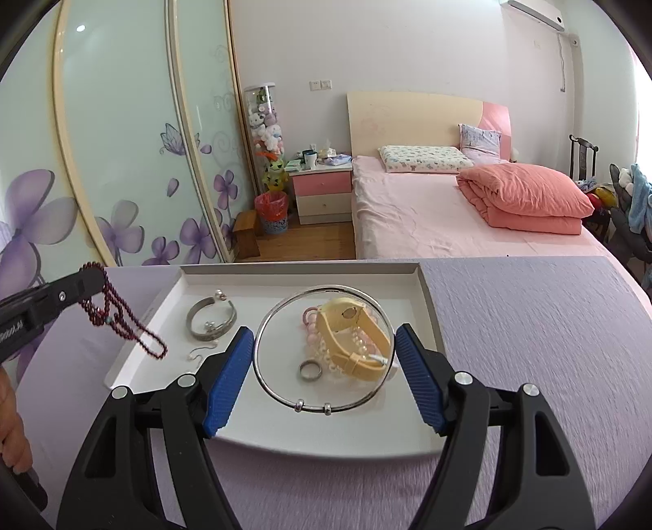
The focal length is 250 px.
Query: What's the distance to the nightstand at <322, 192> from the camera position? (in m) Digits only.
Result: 1.836
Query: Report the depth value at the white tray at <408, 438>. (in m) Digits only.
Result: 0.153
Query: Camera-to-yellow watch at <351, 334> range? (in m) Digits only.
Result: 0.210
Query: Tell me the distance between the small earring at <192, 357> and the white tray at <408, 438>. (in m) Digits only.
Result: 0.226
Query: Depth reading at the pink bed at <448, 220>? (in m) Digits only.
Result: 1.023
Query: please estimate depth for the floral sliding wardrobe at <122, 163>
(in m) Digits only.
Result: 0.724
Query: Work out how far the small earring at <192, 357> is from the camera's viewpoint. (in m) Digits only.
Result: 0.233
